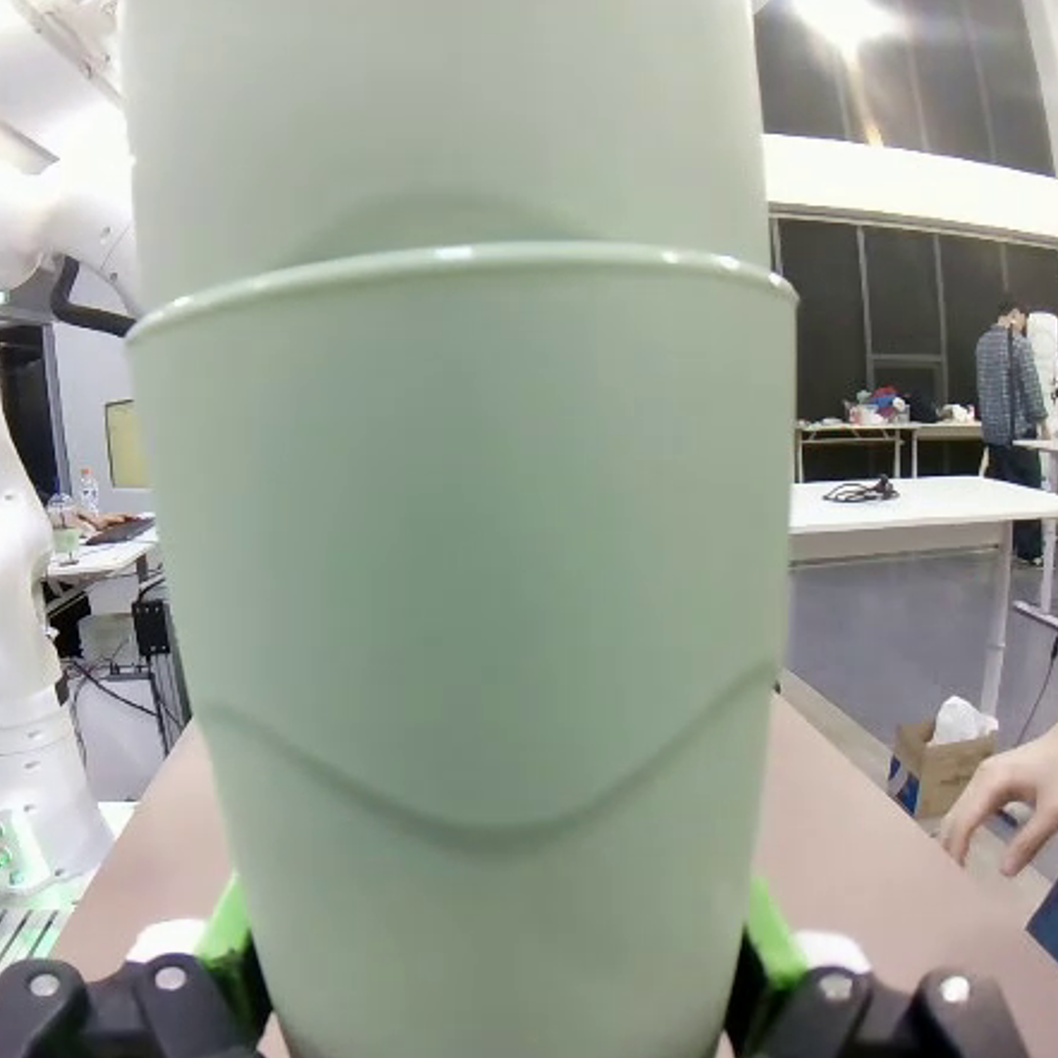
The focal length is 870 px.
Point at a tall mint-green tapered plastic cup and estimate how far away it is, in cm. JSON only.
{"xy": [477, 515], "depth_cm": 6.6}
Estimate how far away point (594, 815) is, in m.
0.074
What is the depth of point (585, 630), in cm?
6.9
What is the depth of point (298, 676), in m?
0.074
